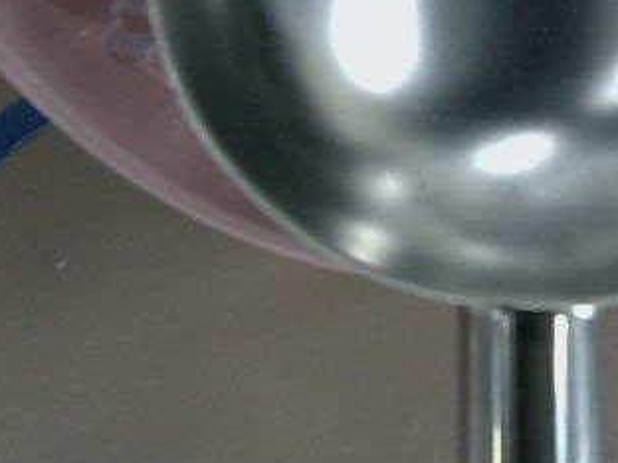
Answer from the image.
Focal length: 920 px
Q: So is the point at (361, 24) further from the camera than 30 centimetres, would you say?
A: nope
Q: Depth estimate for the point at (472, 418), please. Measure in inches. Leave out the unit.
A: 4.4
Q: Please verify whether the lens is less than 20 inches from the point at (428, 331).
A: yep
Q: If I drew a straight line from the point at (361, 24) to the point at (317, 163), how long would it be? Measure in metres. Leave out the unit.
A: 0.022
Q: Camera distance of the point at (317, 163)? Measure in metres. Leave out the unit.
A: 0.131
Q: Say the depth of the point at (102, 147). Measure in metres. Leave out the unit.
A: 0.151
